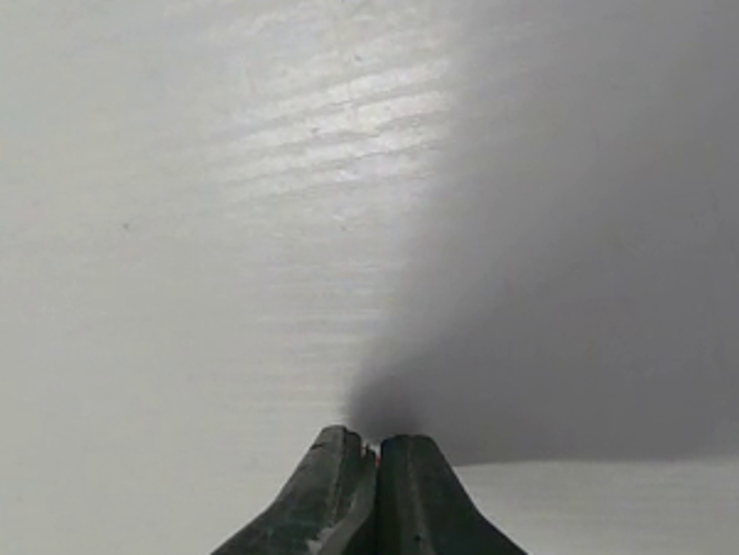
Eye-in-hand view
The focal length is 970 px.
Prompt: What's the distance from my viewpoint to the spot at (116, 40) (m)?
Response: Roughly 0.126 m.

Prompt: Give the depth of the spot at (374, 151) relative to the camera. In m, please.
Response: Roughly 0.124 m.

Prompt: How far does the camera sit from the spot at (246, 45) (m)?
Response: Roughly 0.121 m.

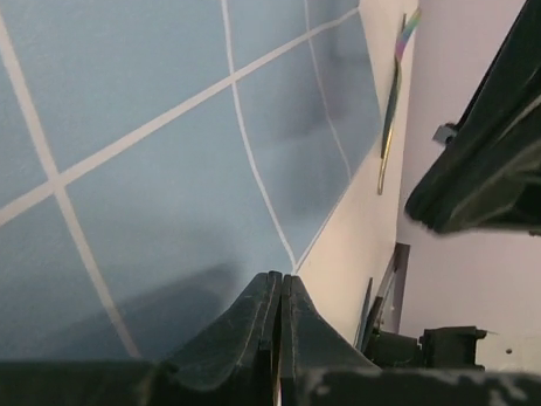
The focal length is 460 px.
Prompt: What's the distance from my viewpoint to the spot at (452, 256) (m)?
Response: Roughly 0.799 m.

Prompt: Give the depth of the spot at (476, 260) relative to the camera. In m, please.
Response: Roughly 0.781 m.

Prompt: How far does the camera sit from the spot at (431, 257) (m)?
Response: Roughly 0.815 m.

